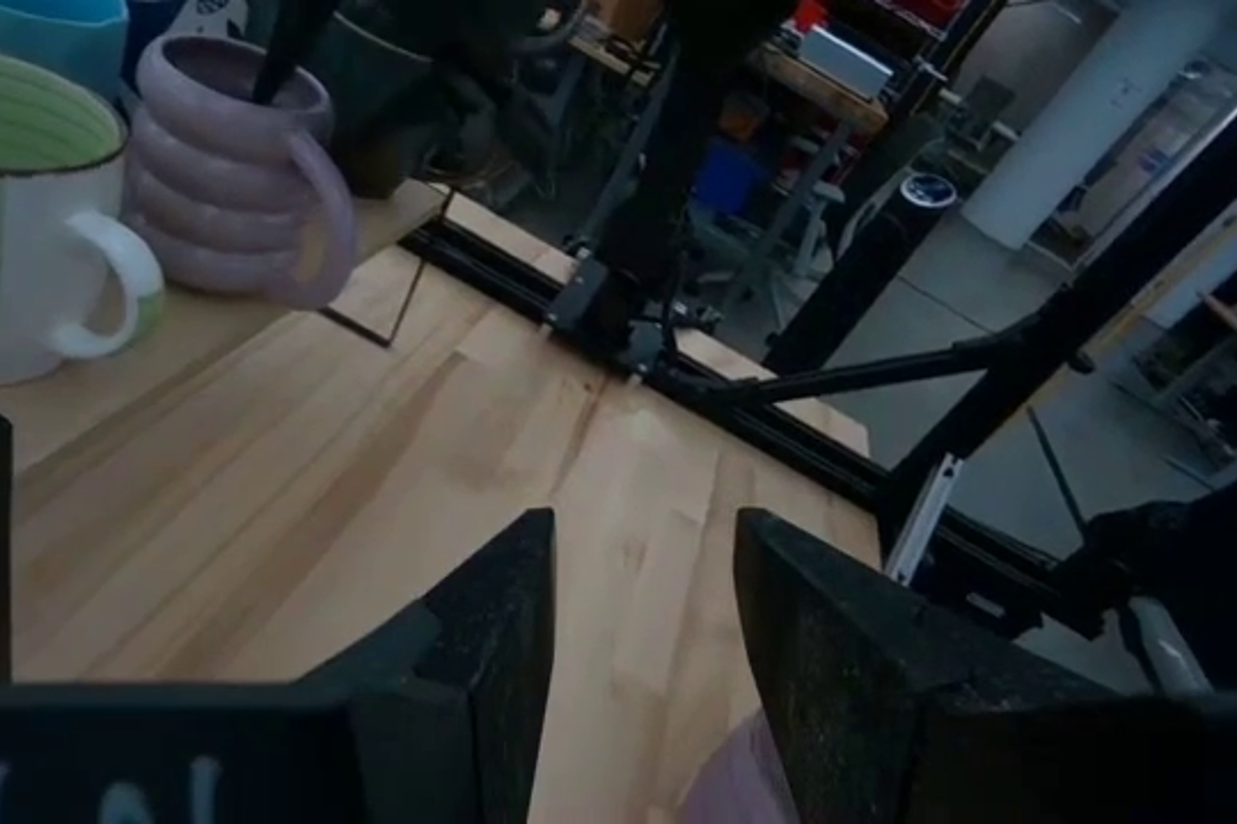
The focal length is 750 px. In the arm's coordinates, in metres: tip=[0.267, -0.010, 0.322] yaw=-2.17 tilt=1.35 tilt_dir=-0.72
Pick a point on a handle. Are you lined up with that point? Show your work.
Handle: at (81, 344)
Spot straight below the gripper: below the picture
Error right in the picture ≈ -0.155 m
Error up in the picture ≈ 0.164 m
Picture right, in the arm's axes = (cos(yaw), sin(yaw)) = (cos(-2.17), sin(-2.17)) = (-0.564, -0.826)
Picture up, in the arm's axes = (-sin(yaw), cos(yaw)) = (0.826, -0.564)
Move = error right · picture right + error up · picture up = -0.155 · (-0.564, -0.826) + 0.164 · (0.826, -0.564) = (0.223, 0.036) m
Goal = tip + move = (0.267, -0.010) + (0.223, 0.036) = (0.490, 0.026) m
Distance to move = √(0.223² + 0.036²) = 0.226 m
Lined up (within 0.02 m)? 0.226 ≥ 0.02, so no
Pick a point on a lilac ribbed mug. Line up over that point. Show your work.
Lilac ribbed mug: at (239, 204)
Spot straight below the gripper: below the picture
Error right in the picture ≈ -0.139 m
Error up in the picture ≈ 0.259 m
Picture right, in the arm's axes = (cos(yaw), sin(yaw)) = (cos(-2.17), sin(-2.17)) = (-0.564, -0.826)
Picture up, in the arm's axes = (-sin(yaw), cos(yaw)) = (0.826, -0.564)
Move = error right · picture right + error up · picture up = -0.139 · (-0.564, -0.826) + 0.259 · (0.826, -0.564) = (0.292, -0.031) m
Goal = tip + move = (0.267, -0.010) + (0.292, -0.031) = (0.559, -0.041) m
Distance to move = √(0.292² + (-0.031)²) = 0.294 m
Lined up already (within 0.02 m)? 0.294 ≥ 0.02, so no
